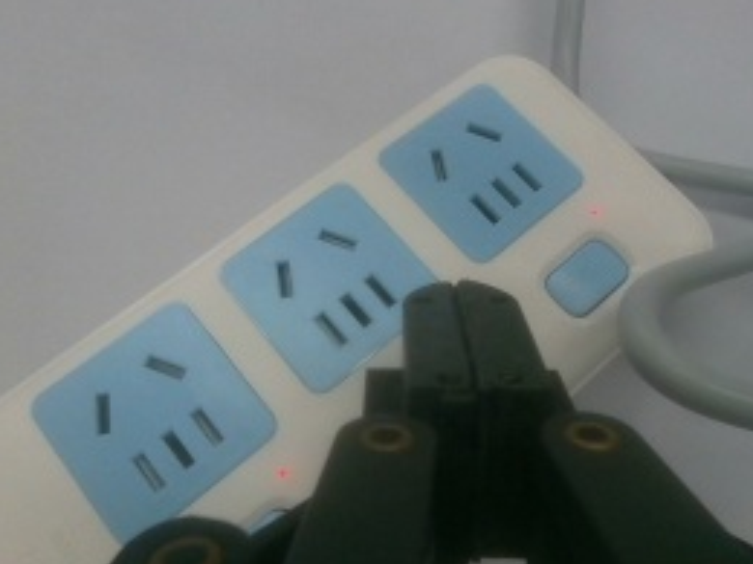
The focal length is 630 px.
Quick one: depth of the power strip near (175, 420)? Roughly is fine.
I'd estimate 5 in.

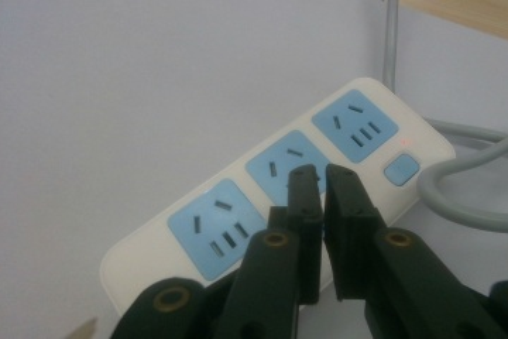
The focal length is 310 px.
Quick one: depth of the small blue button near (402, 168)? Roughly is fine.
I'd estimate 6 in.

